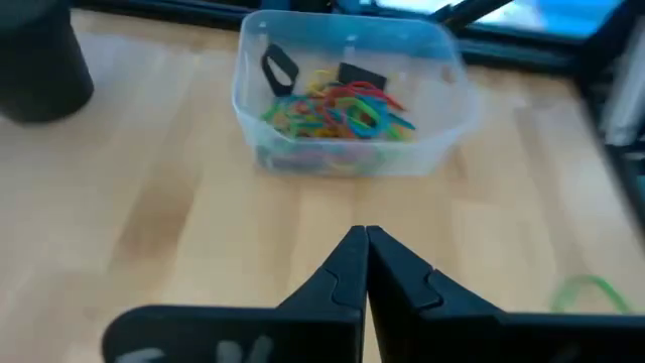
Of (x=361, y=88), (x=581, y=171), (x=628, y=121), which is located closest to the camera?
(x=361, y=88)

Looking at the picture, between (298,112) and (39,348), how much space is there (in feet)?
0.851

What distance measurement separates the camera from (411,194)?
310 millimetres

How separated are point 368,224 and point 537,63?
0.330 metres

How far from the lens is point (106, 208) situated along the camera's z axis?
271mm

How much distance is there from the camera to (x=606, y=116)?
0.391m

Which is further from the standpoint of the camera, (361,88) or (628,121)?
(628,121)

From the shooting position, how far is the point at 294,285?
254 mm

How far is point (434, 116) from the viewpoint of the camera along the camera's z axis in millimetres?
333

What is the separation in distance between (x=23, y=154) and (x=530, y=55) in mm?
569

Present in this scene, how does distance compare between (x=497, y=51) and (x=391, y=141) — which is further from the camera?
(x=497, y=51)

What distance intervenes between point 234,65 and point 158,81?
84mm

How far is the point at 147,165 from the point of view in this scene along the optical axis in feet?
0.972

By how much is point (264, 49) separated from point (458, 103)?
197 millimetres

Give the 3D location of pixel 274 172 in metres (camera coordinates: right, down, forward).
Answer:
(-0.047, -0.011, 0.306)

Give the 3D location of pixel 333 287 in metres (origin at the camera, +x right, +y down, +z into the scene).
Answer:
(0.002, 0.020, 0.065)

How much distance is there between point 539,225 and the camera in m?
0.307

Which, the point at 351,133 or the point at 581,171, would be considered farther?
the point at 581,171

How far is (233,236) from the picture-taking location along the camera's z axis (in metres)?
0.270

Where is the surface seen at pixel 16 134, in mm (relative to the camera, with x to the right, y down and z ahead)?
(-286, -47, 299)

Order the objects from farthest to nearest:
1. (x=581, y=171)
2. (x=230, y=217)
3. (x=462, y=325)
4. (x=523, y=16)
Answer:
1. (x=523, y=16)
2. (x=581, y=171)
3. (x=230, y=217)
4. (x=462, y=325)

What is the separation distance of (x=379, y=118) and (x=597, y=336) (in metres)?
0.269

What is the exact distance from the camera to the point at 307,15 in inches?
12.59
